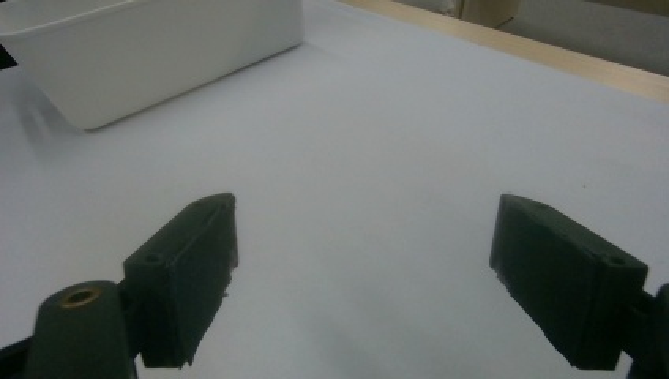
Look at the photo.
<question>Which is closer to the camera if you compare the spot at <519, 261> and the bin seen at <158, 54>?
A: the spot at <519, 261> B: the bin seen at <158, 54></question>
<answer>A</answer>
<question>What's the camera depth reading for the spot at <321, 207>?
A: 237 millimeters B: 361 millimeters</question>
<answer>A</answer>
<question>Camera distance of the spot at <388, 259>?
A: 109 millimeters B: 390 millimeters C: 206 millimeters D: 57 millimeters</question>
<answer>C</answer>
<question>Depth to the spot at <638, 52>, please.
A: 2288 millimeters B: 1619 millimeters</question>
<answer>B</answer>
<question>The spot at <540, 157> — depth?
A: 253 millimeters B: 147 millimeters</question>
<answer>A</answer>
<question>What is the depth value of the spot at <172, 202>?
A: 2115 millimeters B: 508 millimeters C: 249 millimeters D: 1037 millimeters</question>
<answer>C</answer>
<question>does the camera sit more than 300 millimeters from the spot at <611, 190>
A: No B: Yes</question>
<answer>A</answer>
